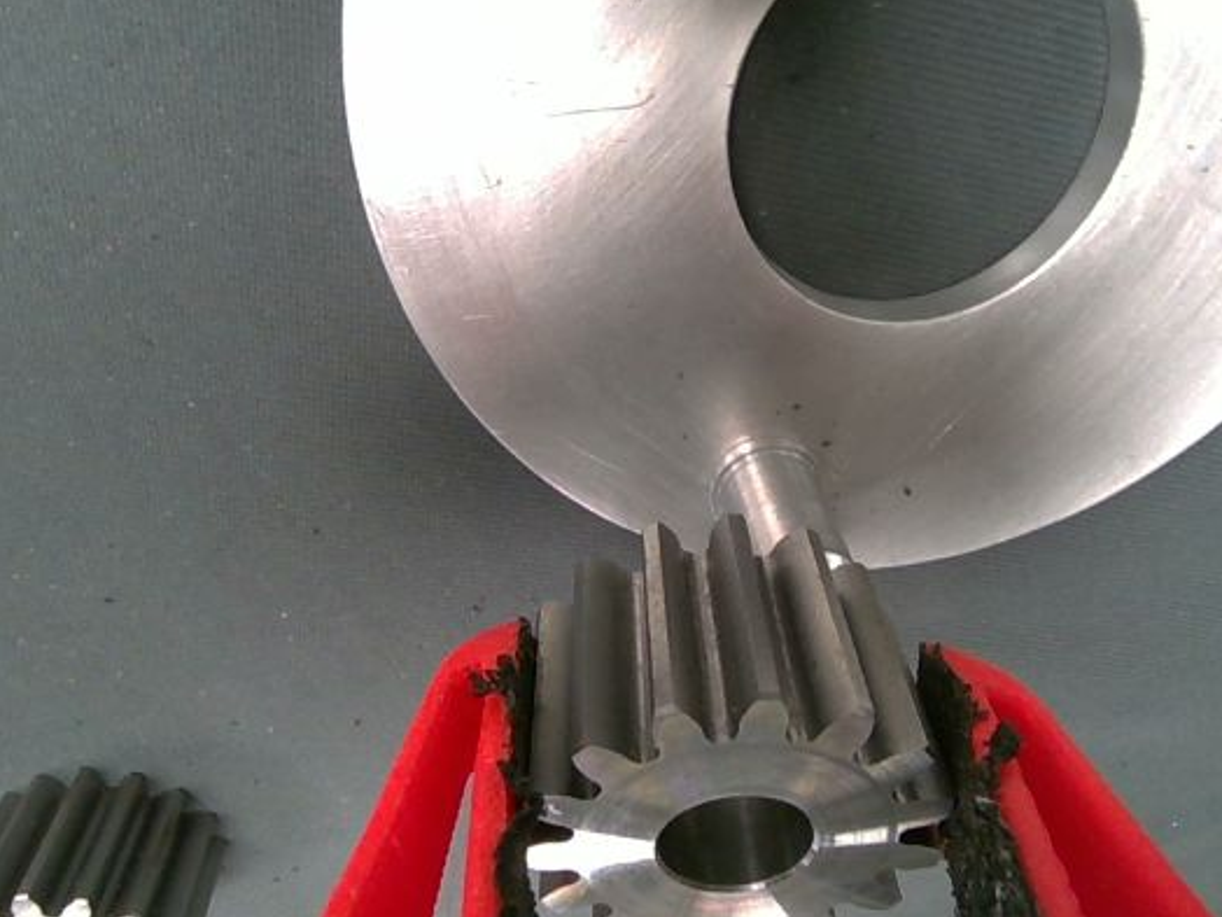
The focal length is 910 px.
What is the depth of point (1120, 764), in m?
0.19
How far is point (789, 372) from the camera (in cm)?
12.0
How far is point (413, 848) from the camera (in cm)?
6.8
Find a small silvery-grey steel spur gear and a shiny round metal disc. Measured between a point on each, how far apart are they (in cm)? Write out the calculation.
Small silvery-grey steel spur gear: pixel (738, 773), depth ~ 7.9 cm
Shiny round metal disc: pixel (546, 33), depth ~ 9.5 cm
Difference in the image plane ~ 7.4 cm
Depth difference = 9.5 - 7.9 = 1.6 cm
Straight-line distance = sqrt(difference in the image plane**2 + depth difference**2) = sqrt(7.4**2 + 1.6**2) = 7.6 cm
